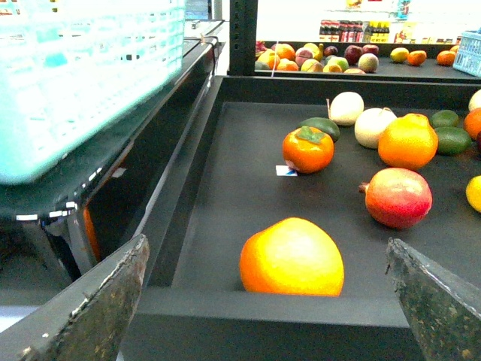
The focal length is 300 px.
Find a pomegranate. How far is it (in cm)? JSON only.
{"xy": [398, 192], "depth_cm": 37.6}
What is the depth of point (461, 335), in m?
0.070
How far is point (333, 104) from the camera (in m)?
0.716
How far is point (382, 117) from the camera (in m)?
0.593
